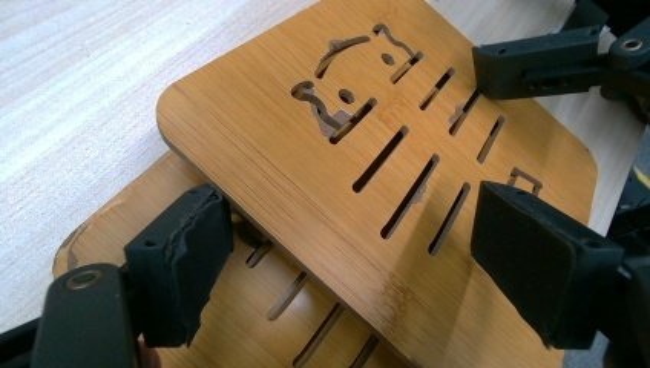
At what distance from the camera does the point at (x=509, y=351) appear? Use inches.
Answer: It's roughly 4 in from the lens.
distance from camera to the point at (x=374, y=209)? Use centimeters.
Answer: Depth: 10 cm.
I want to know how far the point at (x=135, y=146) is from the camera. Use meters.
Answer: Close to 0.11 m.
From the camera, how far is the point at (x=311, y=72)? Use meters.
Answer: Depth: 0.12 m.
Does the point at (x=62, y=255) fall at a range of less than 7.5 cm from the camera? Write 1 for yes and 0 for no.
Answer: 0
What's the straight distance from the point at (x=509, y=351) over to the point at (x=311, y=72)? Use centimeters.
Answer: approx 11 cm
